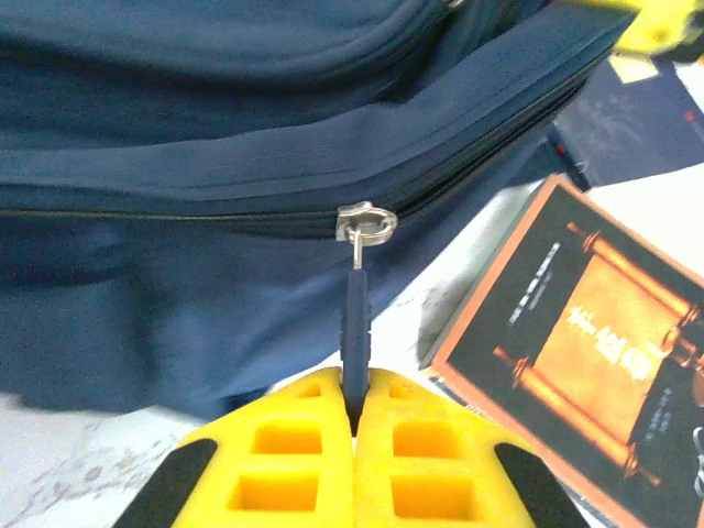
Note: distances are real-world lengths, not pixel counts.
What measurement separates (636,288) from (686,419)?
6.9 cm

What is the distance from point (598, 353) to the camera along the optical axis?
0.22 metres

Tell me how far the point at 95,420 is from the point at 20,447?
0.02m

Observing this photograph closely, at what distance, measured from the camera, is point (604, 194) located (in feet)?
0.94

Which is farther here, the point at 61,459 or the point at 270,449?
the point at 61,459

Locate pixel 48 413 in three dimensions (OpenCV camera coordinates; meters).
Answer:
(-0.114, 0.057, 0.162)

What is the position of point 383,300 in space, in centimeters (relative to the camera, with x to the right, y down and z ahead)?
(1.5, 1.8, 20.0)

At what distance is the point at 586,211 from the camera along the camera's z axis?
24.8 centimetres

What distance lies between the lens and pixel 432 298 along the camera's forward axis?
22.3 centimetres

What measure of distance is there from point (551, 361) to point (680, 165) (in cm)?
19.5

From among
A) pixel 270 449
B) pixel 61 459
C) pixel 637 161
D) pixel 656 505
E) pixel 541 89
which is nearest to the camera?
pixel 270 449

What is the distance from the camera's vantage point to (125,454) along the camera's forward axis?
0.16 meters

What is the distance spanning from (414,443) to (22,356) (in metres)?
0.15

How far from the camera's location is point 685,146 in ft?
0.99

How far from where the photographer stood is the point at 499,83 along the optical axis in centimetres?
10.5

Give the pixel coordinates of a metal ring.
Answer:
(366, 226)

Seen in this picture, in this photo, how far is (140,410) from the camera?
0.557 ft

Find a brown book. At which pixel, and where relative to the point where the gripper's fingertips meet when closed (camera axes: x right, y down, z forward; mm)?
(594, 341), offset (125, 11, 125)

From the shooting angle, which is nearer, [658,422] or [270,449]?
[270,449]
